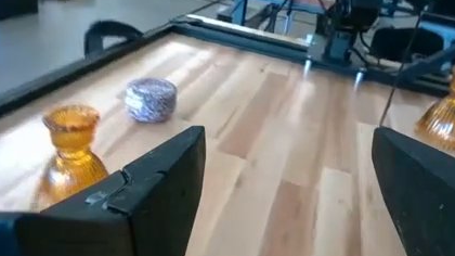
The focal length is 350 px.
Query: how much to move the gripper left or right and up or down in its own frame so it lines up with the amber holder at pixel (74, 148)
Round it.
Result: Left by 15 cm, down by 8 cm.
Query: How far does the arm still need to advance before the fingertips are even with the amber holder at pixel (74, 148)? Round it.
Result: 14 cm.
